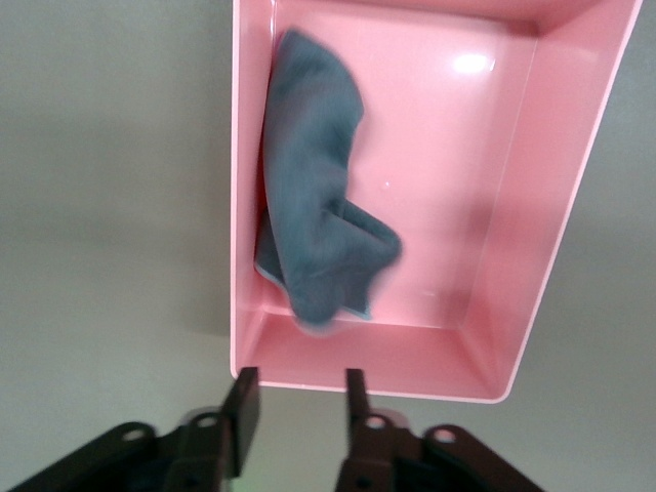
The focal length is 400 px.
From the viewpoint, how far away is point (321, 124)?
0.330 metres

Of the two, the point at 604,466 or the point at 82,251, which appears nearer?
the point at 82,251

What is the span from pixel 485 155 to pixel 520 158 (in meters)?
0.031

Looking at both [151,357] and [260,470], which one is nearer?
[151,357]

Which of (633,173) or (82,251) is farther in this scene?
(82,251)

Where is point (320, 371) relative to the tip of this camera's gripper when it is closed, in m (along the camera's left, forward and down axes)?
(-0.002, 0.189, 0.050)

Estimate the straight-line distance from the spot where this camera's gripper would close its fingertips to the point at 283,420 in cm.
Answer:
35.4

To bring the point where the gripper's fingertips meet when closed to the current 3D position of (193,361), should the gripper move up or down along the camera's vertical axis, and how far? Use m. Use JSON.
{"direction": "down", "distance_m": 0.070}

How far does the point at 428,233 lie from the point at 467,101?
12.5cm

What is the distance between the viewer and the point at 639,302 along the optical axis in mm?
420

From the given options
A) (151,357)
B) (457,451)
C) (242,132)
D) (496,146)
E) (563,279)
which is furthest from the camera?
(151,357)

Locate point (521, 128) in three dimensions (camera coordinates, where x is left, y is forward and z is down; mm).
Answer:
(-168, 348, -105)

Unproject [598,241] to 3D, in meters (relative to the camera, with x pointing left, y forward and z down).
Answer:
(-0.269, 0.395, -0.006)

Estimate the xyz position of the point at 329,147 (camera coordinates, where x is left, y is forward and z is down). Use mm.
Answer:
(1, 338, -86)

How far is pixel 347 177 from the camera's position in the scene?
1.174 feet

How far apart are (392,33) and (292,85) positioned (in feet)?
0.310

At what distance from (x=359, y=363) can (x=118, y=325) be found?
26.9 cm

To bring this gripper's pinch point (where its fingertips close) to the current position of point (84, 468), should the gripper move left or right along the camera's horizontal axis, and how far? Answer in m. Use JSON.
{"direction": "left", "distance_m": 0.049}

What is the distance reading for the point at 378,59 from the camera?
33.7cm

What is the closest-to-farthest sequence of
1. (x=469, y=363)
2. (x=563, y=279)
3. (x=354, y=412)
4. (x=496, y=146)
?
(x=354, y=412), (x=496, y=146), (x=469, y=363), (x=563, y=279)

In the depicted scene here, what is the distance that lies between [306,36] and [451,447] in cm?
32.6

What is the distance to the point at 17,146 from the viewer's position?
1.193 feet

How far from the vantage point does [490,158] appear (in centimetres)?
36.6

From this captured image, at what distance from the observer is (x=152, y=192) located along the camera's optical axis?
38.0 centimetres

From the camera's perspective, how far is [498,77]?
1.116ft

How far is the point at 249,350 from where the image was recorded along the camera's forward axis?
36.4 centimetres
